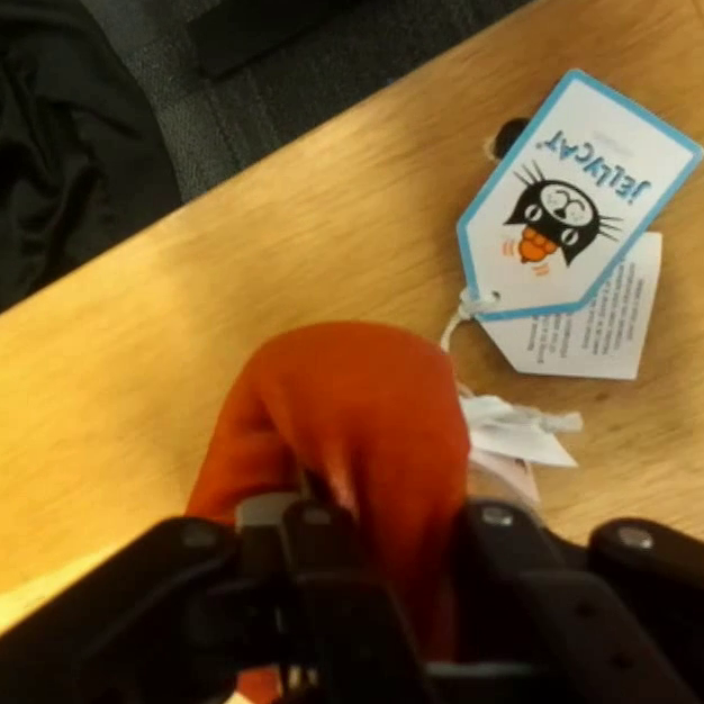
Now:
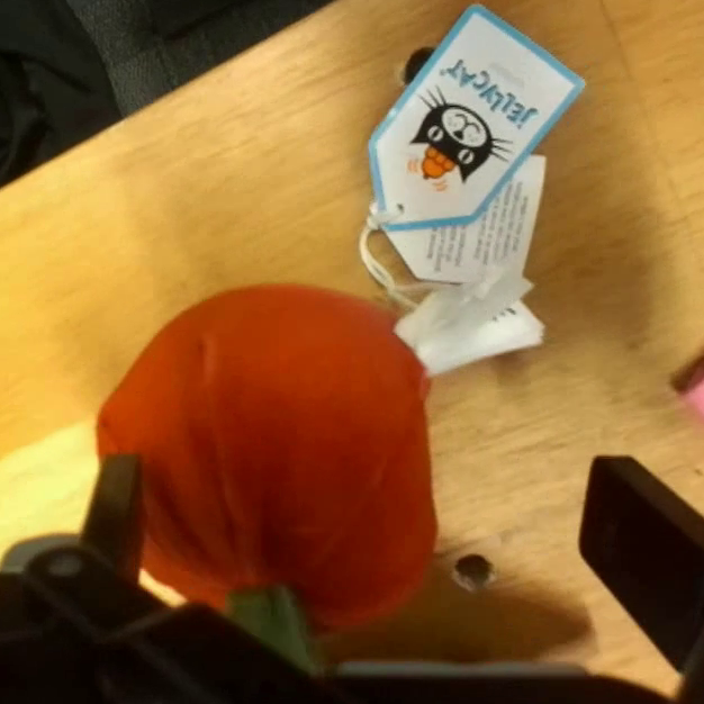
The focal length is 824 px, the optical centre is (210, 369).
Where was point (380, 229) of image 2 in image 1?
[473, 319]
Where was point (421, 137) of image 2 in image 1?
[517, 217]
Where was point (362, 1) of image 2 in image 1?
[445, 71]
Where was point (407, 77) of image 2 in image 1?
[498, 150]
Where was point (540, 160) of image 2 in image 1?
[656, 237]
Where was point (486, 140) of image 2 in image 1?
[592, 218]
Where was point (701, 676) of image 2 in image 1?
on the gripper
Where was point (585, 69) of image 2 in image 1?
out of view
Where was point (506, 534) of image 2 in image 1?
hidden
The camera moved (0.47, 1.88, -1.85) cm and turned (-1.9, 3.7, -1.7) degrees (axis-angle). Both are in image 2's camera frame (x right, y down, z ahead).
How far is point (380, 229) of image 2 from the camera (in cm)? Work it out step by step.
In image 1: (473, 319)
Lens distortion: small
With the camera's turn undone = (473, 319) rotated by (1.9, -3.7, 1.7) degrees = (418, 300)
Disparity in y = 300 - 229 = 71 px
Pixels from centre = 300 - 369 = -69 px
Depth = (focal length * move down - pixels from centre * move ahead) / disparity = (824 * 1.88 - (-69) * (-1.85)) / 71 = (1549.12 - 127.65) / 71 = 1421.47 / 71 = 20.0 cm
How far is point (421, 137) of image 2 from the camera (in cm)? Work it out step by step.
In image 1: (517, 217)
Lens distortion: small
With the camera's turn undone = (517, 217) rotated by (1.9, -3.7, 1.7) degrees = (464, 200)
Disparity in y = 200 - 137 = 63 px
Pixels from centre = 200 - 369 = -169 px
Depth = (focal length * move down - pixels from centre * move ahead) / disparity = (824 * 1.88 - (-169) * (-1.85)) / 63 = (1549.12 - 312.65) / 63 = 1236.47 / 63 = 19.6 cm
